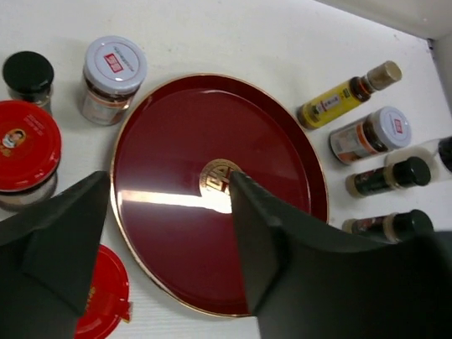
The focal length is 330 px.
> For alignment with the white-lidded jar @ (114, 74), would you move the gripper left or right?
Left
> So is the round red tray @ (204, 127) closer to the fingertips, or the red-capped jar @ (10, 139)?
The red-capped jar
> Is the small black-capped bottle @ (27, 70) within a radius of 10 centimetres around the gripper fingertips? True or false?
False
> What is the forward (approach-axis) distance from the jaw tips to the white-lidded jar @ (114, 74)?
17.0 centimetres
